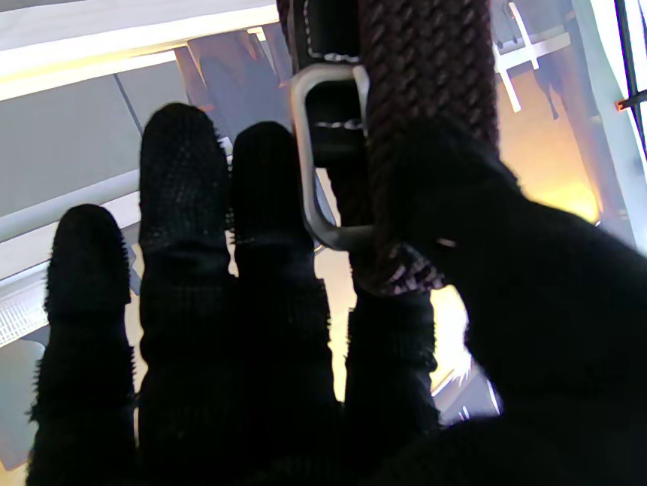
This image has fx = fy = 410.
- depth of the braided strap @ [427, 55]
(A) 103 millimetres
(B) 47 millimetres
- A
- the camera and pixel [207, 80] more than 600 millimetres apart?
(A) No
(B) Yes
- A
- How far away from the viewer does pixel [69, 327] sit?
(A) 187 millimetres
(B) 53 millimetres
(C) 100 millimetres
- C
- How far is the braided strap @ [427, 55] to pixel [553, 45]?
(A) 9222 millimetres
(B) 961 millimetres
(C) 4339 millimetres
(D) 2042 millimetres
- B
